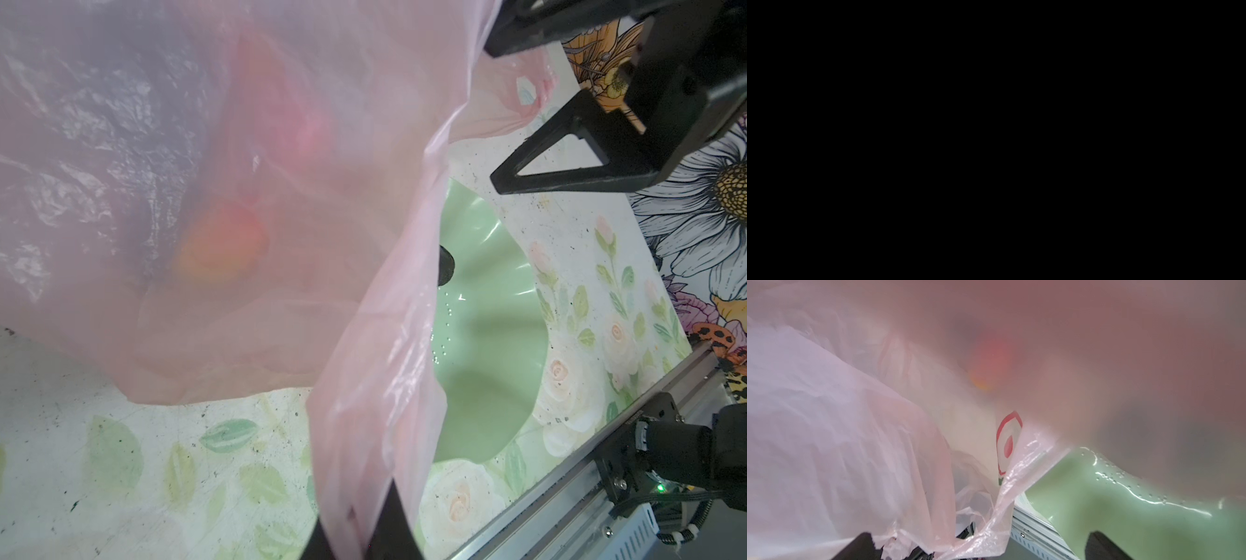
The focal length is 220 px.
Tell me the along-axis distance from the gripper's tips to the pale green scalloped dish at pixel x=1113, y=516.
0.104 metres
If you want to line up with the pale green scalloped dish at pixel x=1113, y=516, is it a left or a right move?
Right
